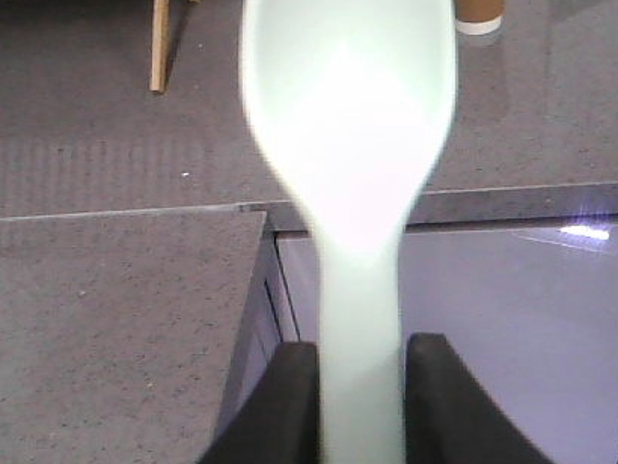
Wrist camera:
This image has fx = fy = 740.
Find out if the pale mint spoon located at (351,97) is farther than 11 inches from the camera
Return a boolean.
false
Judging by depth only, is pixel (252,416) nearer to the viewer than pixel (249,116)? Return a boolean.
true
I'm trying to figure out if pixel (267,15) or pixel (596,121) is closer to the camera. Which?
pixel (267,15)
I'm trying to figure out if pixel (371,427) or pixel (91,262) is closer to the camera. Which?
pixel (371,427)
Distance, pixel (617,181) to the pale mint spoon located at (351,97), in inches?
~23.1 inches
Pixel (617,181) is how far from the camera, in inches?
~26.2 inches
